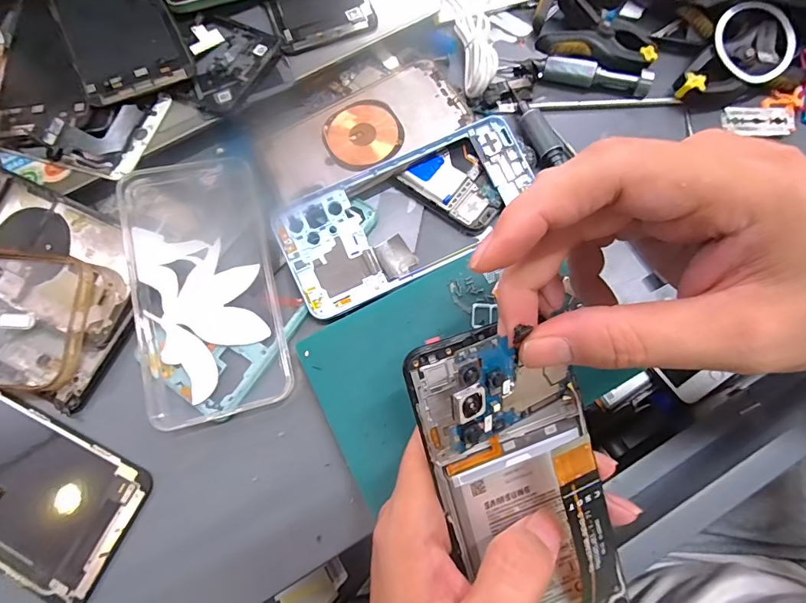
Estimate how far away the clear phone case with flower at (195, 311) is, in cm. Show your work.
Endpoints: (181, 164), (225, 421)
Physical size ≈ 15.9 cm
Size in the image = √((225 − 181)² + (421 − 164)²) = 261 px
Focal length ≈ 430 px
Depth = focal length × physical size ÷ size in the image = 430 × 15.9 ÷ 261 = 26.2 cm
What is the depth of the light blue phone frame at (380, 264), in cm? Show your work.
Endpoints: (290, 273), (534, 159)
Physical size ≈ 17.0 cm
Size in the image = √((534 − 290)² + (273 − 159)²) = 269 px
Depth = focal length × physical size ÷ size in the image = 430 × 17.0 ÷ 269 = 27.2 cm
